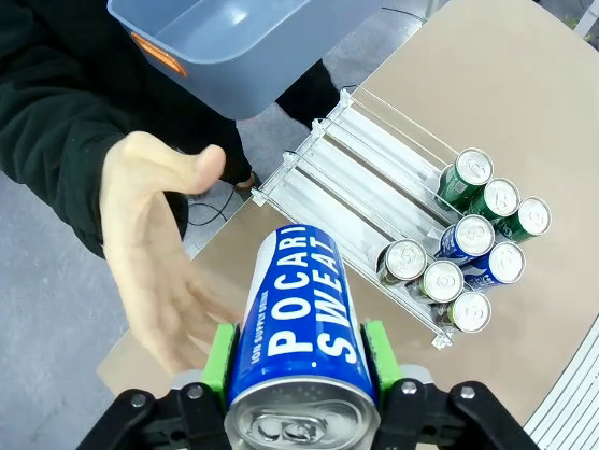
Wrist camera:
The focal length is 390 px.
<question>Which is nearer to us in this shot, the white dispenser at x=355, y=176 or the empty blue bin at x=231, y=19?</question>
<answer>the empty blue bin</answer>
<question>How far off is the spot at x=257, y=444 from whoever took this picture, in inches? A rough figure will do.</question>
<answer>about 4 inches</answer>
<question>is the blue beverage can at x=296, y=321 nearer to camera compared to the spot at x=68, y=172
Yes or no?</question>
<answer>yes</answer>
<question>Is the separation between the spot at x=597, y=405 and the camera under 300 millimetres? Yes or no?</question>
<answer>no</answer>
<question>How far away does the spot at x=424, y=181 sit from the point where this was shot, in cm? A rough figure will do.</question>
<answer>about 60 centimetres</answer>
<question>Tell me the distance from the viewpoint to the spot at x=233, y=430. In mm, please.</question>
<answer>about 107 millimetres</answer>
